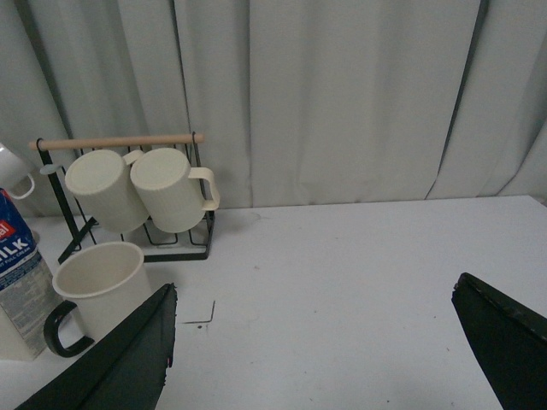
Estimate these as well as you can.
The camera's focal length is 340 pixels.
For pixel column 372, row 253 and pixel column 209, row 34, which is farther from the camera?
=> pixel column 372, row 253
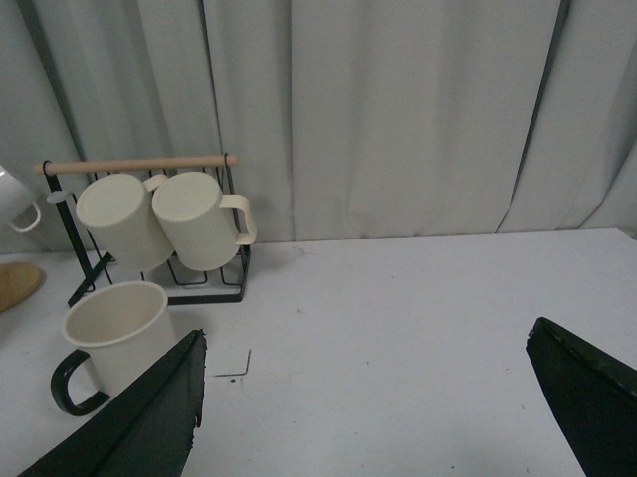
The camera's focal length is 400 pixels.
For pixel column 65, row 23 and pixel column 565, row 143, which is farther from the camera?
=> pixel column 565, row 143
